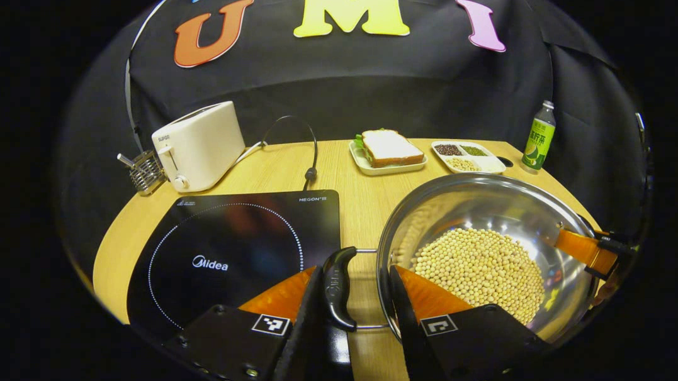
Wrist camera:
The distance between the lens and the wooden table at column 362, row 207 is 29.7 centimeters.
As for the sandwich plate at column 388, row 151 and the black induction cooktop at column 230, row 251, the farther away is the sandwich plate.
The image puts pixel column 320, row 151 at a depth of 47.0 centimeters.
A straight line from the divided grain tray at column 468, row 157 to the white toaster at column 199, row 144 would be 56.4 centimeters long.
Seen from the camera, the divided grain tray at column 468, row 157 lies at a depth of 38.4 centimeters.
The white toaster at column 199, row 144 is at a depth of 29.9 centimeters.
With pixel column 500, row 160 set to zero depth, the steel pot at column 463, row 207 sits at -17.3 centimeters.
